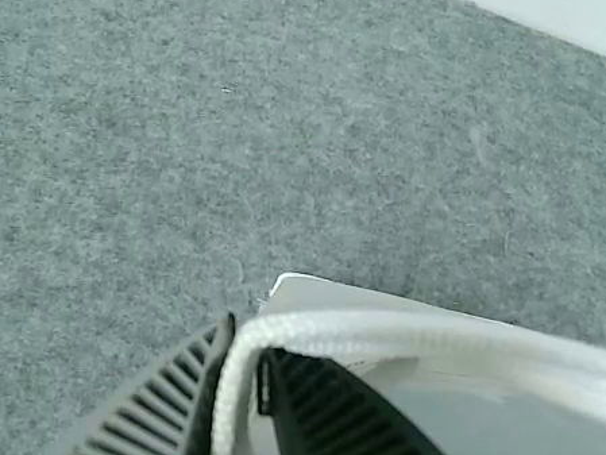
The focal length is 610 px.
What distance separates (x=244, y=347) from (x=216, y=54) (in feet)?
0.881

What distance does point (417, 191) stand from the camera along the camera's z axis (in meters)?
0.334

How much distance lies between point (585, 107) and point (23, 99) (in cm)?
32.2

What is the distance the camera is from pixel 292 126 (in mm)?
340

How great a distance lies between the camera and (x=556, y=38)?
1.318 feet

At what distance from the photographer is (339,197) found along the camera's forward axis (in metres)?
0.325

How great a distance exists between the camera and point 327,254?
31.0 centimetres

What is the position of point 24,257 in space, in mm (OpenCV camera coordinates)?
(-129, 14, 283)

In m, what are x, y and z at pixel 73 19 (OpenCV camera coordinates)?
(-0.129, -0.116, 0.351)

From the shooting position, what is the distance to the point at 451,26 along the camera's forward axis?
392mm

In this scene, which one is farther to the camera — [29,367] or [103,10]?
[103,10]

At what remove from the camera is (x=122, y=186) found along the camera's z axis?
0.309m

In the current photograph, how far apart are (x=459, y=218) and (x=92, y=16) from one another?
9.24 inches

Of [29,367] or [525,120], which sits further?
[525,120]

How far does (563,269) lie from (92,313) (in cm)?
23.9

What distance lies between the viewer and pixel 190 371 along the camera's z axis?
0.114 meters

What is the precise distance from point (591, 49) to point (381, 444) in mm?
397

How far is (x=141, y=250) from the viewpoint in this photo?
29.4cm

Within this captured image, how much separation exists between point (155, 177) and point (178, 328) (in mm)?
83

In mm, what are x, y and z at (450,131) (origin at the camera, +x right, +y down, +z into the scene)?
(85, -55, 355)
